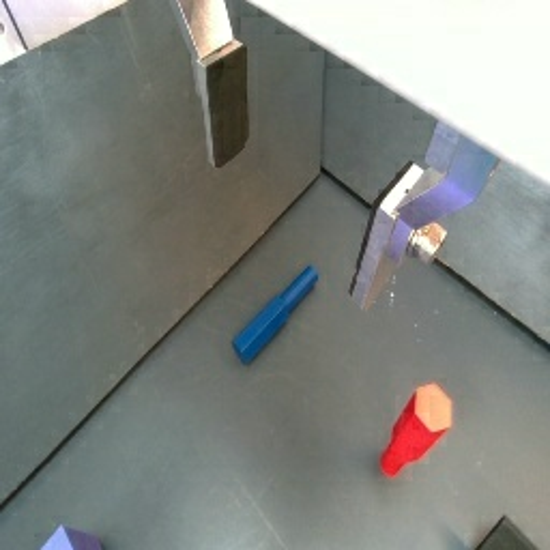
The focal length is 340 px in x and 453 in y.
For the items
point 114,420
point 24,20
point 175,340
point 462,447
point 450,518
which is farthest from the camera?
point 24,20

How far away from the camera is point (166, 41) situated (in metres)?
0.314

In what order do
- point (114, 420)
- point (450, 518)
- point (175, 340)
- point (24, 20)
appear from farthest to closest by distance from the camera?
point (24, 20) > point (175, 340) > point (114, 420) > point (450, 518)

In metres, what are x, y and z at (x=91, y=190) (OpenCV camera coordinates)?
(-0.152, -0.056, 0.287)

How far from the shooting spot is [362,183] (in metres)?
0.396

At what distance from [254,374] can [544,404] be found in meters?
0.255

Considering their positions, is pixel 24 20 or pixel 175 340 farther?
pixel 24 20

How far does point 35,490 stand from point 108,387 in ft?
0.260

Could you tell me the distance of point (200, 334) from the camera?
0.333 m

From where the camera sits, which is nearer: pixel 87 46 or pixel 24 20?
pixel 87 46

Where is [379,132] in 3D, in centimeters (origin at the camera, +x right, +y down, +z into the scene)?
(12.7, -12.5, 38.4)

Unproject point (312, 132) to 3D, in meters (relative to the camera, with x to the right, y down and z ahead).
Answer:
(0.053, -0.131, 0.405)

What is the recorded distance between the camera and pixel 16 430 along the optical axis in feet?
0.869

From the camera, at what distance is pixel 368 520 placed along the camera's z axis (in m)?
0.256

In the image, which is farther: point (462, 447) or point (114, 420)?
point (114, 420)

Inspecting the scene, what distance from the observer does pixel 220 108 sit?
0.154 metres

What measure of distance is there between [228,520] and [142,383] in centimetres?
12.1

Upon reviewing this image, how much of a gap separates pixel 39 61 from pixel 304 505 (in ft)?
1.107

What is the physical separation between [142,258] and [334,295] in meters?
0.189

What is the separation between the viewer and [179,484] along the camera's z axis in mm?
272

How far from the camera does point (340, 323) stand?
0.332 meters

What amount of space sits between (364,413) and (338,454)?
0.036 m

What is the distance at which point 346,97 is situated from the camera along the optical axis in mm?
403
